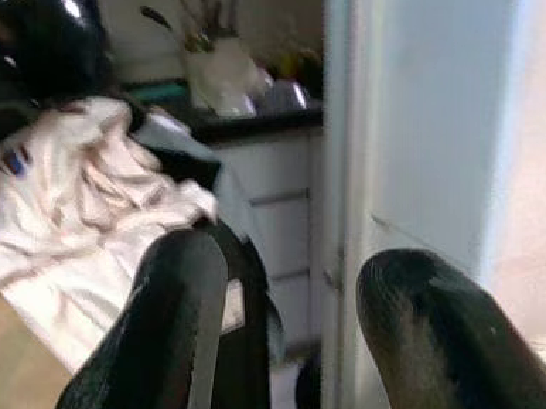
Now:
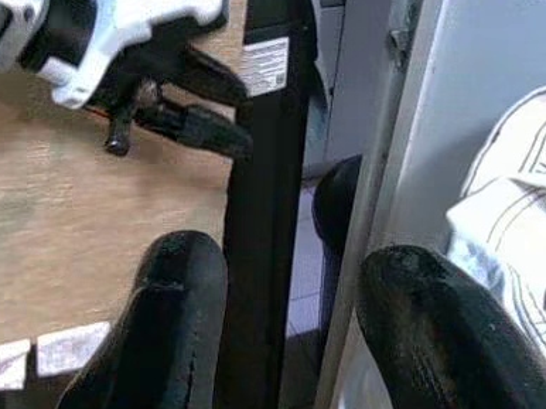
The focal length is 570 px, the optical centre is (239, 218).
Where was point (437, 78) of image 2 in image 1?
hidden
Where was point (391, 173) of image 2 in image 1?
[347, 386]
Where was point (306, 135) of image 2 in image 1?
[268, 353]
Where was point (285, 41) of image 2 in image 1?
[237, 283]
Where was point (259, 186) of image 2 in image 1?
[228, 407]
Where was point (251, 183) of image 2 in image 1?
[220, 406]
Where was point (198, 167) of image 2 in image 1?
hidden
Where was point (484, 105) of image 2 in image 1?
hidden
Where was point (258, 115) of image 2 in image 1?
[220, 346]
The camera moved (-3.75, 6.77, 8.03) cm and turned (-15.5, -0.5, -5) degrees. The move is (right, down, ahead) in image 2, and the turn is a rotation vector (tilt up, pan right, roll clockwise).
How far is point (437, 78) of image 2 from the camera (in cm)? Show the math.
In image 1: hidden, so can't triangulate
Estimated depth: about 49.6 cm
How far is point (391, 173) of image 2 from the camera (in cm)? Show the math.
In image 1: (347, 386)
Lens distortion: small
With the camera's turn undone = (347, 386) rotated by (15.5, 0.5, 5) degrees = (340, 236)
Disparity in y = 236 - 173 = 63 px
Pixels from centre = 236 - 218 = 18 px
Depth = (focal length * move down - pixels from centre * move ahead) / disparity = (570 * 6.77 - 18 * 8.03) / 63 = (3858.9 - 144.54) / 63 = 3714.36 / 63 = 59.0 cm
